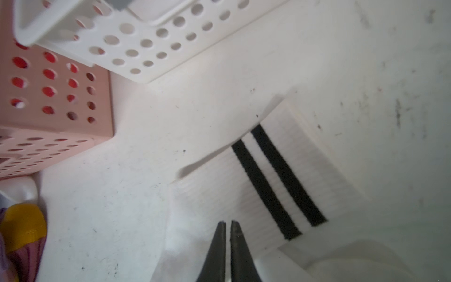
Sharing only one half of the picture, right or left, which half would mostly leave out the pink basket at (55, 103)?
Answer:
right
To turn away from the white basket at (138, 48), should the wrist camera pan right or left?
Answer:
right
